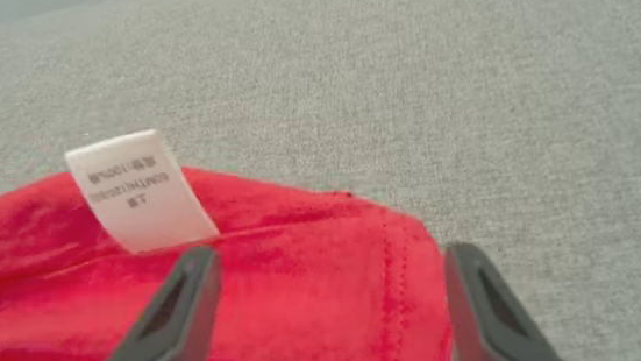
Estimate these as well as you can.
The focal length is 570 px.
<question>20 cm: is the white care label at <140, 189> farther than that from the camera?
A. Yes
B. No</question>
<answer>B</answer>
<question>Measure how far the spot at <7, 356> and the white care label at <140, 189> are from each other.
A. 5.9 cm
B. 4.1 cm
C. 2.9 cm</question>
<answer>A</answer>
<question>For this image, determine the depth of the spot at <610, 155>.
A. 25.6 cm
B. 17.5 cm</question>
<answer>B</answer>
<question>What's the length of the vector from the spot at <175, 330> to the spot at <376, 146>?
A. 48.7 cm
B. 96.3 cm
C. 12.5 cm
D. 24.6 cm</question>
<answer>C</answer>
